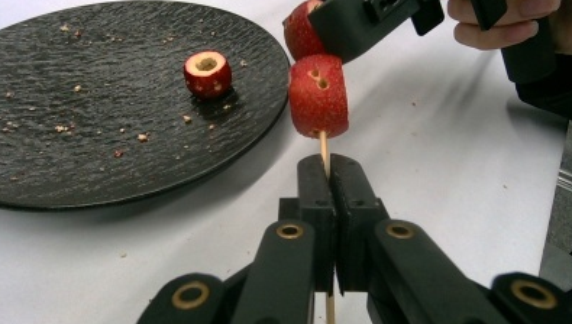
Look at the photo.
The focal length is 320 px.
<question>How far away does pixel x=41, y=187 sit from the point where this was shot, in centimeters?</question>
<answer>14.3 cm</answer>
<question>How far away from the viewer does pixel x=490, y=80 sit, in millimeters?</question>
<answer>257 mm</answer>
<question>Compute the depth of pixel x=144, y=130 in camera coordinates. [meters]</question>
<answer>0.183 m</answer>
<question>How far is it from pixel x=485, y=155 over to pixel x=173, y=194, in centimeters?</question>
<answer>19.2 cm</answer>
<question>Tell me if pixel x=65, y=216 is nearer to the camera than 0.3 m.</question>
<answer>yep</answer>
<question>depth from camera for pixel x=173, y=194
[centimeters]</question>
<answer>16.7 cm</answer>
